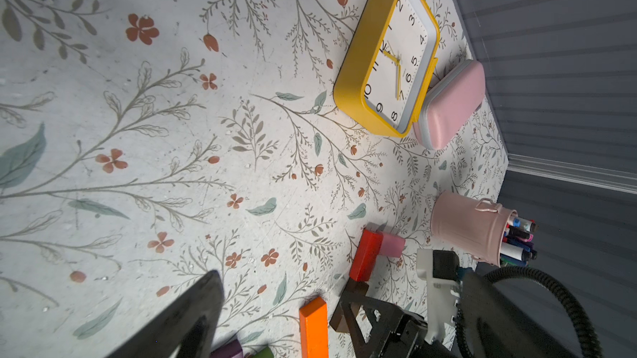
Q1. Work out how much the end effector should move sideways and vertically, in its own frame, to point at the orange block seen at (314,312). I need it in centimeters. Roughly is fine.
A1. left: 3 centimeters, down: 18 centimeters

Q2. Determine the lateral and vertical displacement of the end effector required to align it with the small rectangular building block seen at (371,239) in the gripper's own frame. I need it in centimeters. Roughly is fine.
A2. right: 4 centimeters, down: 15 centimeters

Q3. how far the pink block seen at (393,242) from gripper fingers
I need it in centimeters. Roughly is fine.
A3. 27 centimeters

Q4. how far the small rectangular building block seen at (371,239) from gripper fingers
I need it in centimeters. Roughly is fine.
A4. 23 centimeters

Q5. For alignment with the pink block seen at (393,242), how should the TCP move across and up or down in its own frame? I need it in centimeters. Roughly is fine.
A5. right: 7 centimeters, down: 18 centimeters

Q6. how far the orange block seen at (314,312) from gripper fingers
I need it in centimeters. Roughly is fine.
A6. 21 centimeters

